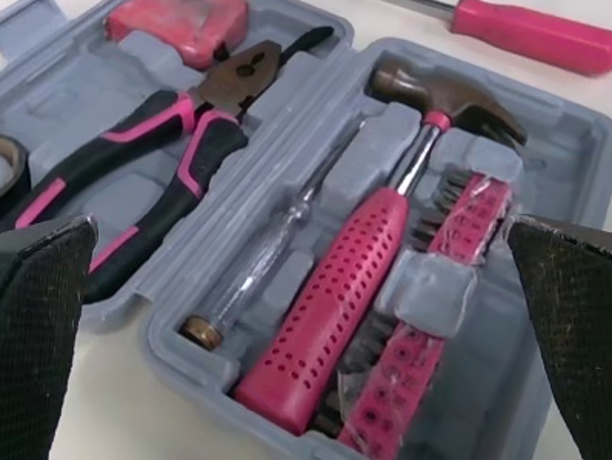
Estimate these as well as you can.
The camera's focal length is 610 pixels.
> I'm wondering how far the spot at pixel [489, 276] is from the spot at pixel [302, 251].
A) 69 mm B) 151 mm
A
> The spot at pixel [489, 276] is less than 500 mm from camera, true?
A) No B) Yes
B
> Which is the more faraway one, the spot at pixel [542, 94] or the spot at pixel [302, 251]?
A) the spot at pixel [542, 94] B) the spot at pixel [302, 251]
A
